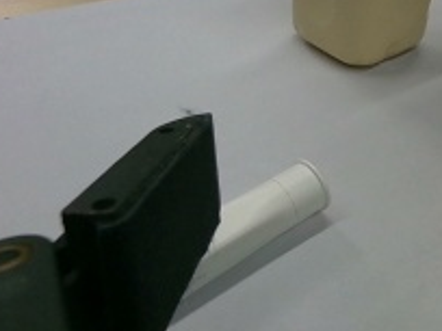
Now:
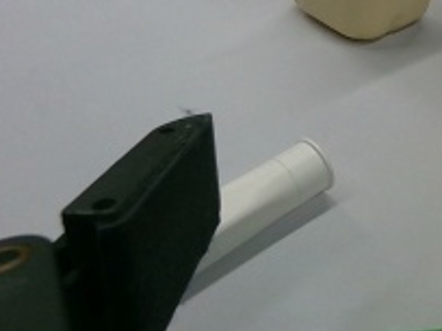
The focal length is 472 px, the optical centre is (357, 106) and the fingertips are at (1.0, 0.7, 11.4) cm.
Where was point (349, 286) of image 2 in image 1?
[344, 302]
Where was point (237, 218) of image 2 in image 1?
[235, 236]
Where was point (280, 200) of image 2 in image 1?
[277, 219]
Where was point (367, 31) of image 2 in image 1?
[364, 57]
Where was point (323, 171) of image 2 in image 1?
[320, 192]
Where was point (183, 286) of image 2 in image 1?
[181, 288]
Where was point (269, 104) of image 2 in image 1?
[268, 128]
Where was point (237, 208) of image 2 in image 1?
[235, 227]
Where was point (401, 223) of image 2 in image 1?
[395, 242]
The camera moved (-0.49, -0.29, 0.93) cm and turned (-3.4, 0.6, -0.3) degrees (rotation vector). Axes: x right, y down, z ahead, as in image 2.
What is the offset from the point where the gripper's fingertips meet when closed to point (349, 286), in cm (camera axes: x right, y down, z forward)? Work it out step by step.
Match in image 1: (344, 302)
Lens distortion: small
Corrected for the turn = (344, 302) rotated by (3.4, -0.6, 0.3) degrees = (338, 270)
Shift in y = 270 - 286 = -16 px
Pixels from centre = 270 - 106 = 164 px
Depth = (focal length * move down - pixels from centre * move ahead) / shift = (472 * (-0.29) - 164 * 0.93) / (-16) = (-136.88 - 152.52) / (-16) = -289.4 / (-16) = 18.1 cm
Right of the camera = (x - centre x) * depth / focal length = (349 - 357) * 18.1 / 472 = -0.3 cm
Down from the camera = (y - centre y) * depth / focal length = (286 - 106) * 18.1 / 472 = 6.9 cm
From the fingertips = (right, down, depth) - fingertips = (-0.3, 6.9, 18.1) - (1.0, 0.7, 11.4) = (-1.3, 6.2, 6.7) cm
Between the fingers? no
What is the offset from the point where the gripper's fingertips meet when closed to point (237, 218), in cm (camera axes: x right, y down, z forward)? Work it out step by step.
Match in image 1: (235, 236)
Lens distortion: small
Corrected for the turn = (235, 236) rotated by (3.4, -0.6, 0.3) degrees = (231, 206)
Shift in y = 206 - 218 = -12 px
Pixels from centre = 206 - 106 = 100 px
Depth = (focal length * move down - pixels from centre * move ahead) / shift = (472 * (-0.29) - 100 * 0.93) / (-12) = (-136.88 - 93) / (-12) = -229.88 / (-12) = 19.2 cm
Right of the camera = (x - centre x) * depth / focal length = (237 - 357) * 19.2 / 472 = -4.9 cm
Down from the camera = (y - centre y) * depth / focal length = (218 - 106) * 19.2 / 472 = 4.6 cm
From the fingertips = (right, down, depth) - fingertips = (-4.9, 4.6, 19.2) - (1.0, 0.7, 11.4) = (-5.9, 3.9, 7.8) cm
Between the fingers? no
